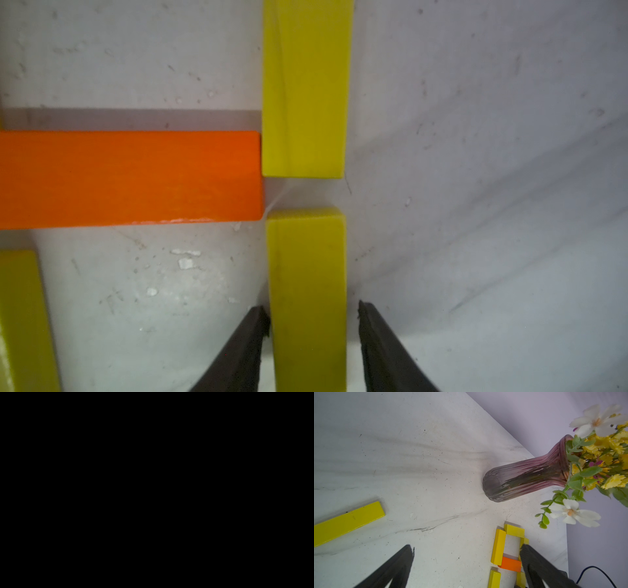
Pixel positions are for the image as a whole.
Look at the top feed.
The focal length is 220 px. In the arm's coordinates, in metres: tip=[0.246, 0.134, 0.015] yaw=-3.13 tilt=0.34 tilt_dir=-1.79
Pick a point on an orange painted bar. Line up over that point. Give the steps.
Orange painted bar: pixel (128, 176)
Going straight down, the gripper lands at: (312, 318)
Error right in the image ≈ -0.059 m
Error up in the image ≈ 0.058 m
Image right, in the arm's axes = (cos(yaw), sin(yaw)) = (cos(-3.13), sin(-3.13)) = (-1.000, -0.012)
Image up, in the arm's axes = (-sin(yaw), cos(yaw)) = (0.012, -1.000)
Move = error right × image right + error up × image up = -0.059 × (-1.000, -0.012) + 0.058 × (0.012, -1.000) = (0.060, -0.057) m
New position = tip + move = (0.246, 0.134) + (0.060, -0.057) = (0.306, 0.077) m
Distance to move = √(0.060² + (-0.057)²) = 0.083 m
Lined up to begin with (within 0.02 m)? 0.083 ≥ 0.02, so no
